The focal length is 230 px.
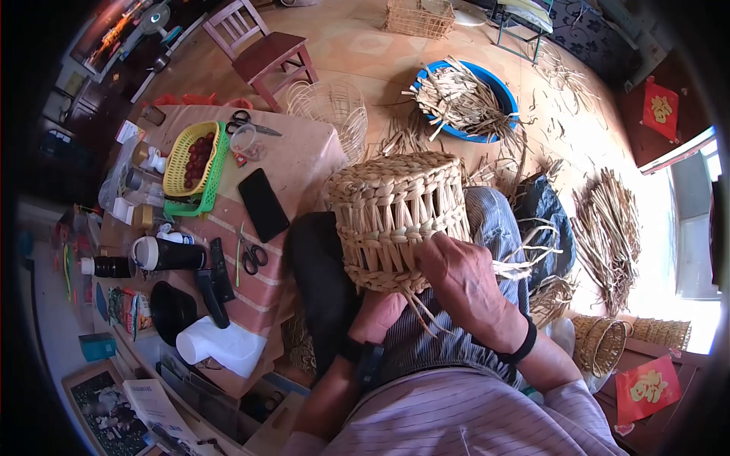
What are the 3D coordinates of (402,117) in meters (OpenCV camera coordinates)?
(0.140, -0.508, 0.923)

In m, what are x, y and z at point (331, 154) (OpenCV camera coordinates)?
(-0.091, -0.181, 0.510)

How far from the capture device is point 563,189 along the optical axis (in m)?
0.82

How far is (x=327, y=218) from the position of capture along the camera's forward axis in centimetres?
40.4

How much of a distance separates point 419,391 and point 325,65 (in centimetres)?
144.8

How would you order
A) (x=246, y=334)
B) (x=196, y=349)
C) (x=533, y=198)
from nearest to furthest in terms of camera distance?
(x=196, y=349), (x=246, y=334), (x=533, y=198)

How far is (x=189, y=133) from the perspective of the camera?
0.44 m

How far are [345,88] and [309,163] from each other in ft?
1.44

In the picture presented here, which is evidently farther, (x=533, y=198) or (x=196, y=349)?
(x=533, y=198)

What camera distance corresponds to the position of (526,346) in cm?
22.8

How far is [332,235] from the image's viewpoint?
0.41 meters

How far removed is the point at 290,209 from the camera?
1.514ft

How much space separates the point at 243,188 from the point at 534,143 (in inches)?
47.01

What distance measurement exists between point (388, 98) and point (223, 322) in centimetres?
105.1

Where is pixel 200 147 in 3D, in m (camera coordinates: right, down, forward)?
(-0.472, -0.238, 0.488)

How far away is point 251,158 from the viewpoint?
46.8 cm

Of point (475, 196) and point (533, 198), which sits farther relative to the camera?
point (533, 198)

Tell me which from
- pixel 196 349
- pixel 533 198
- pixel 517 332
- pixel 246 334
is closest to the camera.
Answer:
pixel 517 332

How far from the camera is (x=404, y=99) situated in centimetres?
92.9

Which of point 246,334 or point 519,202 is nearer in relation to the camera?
point 246,334

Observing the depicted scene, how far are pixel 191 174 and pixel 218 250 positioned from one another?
24.0 cm

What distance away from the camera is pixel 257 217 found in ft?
1.51

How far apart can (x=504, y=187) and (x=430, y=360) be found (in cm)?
79.1
